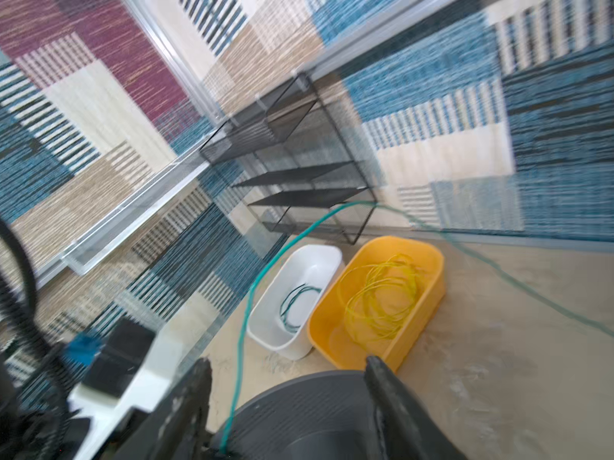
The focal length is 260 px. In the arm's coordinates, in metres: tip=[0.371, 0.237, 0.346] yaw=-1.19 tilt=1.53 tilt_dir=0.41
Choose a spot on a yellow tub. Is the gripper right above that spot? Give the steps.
Yellow tub: pixel (332, 340)
Spot straight below the gripper: below the picture
Gap right in the picture: about -0.104 m
Gap up in the picture: about 0.269 m
Picture right, in the arm's axes = (cos(yaw), sin(yaw)) = (cos(-1.19), sin(-1.19)) = (0.372, -0.928)
Picture up, in the arm's axes = (-sin(yaw), cos(yaw)) = (0.928, 0.372)
Move = gap right * picture right + gap up * picture up = -0.104 * (0.372, -0.928) + 0.269 * (0.928, 0.372) = (0.211, 0.197) m
New position = tip + move = (0.371, 0.237) + (0.211, 0.197) = (0.582, 0.434) m
Length of the move = sqrt(0.211^2 + 0.197^2) = 0.289 m
Lined up (within 0.02 m)? 0.289 >= 0.02, so no
